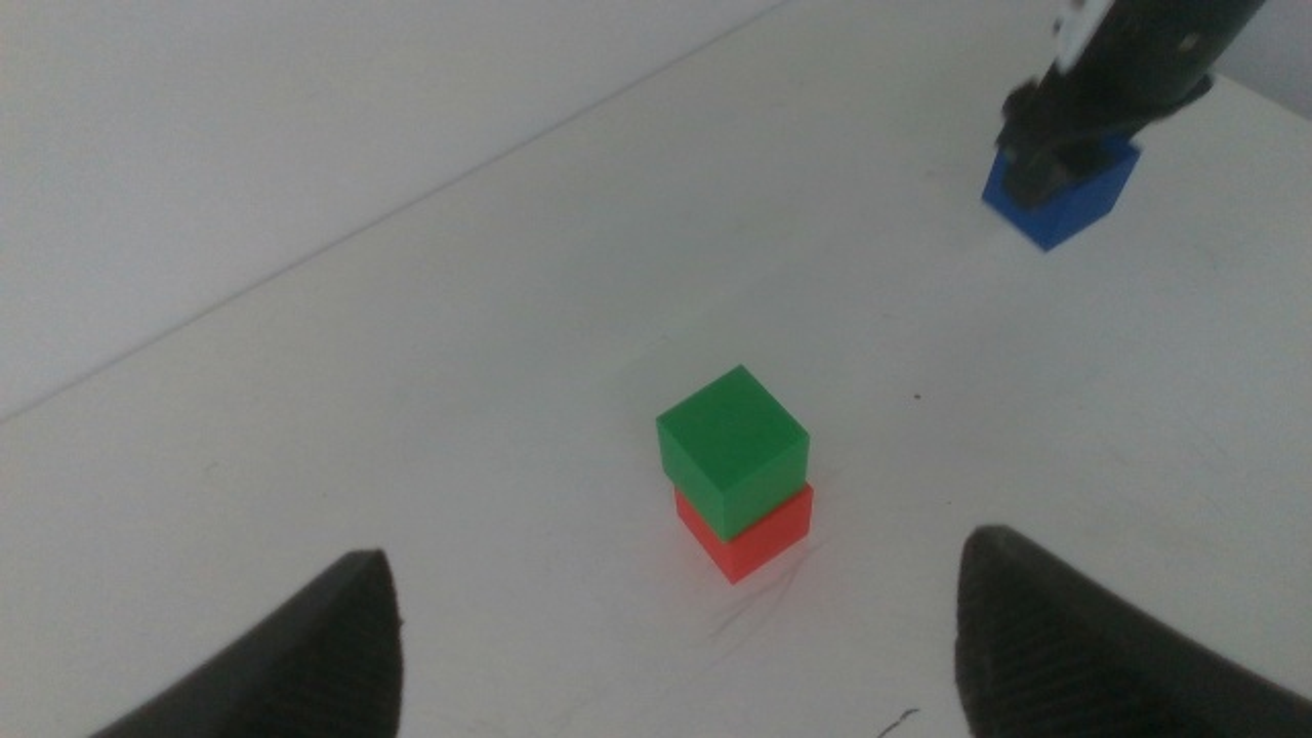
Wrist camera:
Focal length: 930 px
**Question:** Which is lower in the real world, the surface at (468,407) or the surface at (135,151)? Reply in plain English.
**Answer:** The surface at (468,407) is lower.

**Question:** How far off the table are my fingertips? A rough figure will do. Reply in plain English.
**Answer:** I'd estimate 348mm.

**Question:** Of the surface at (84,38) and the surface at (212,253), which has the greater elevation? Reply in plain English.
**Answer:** The surface at (84,38) is higher.

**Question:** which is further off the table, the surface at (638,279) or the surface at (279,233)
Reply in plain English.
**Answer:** It's the surface at (279,233).

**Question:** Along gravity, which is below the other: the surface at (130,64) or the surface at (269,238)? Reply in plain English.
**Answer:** It's the surface at (269,238).

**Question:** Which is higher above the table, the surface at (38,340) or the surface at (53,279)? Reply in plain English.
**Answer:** The surface at (53,279) is higher.

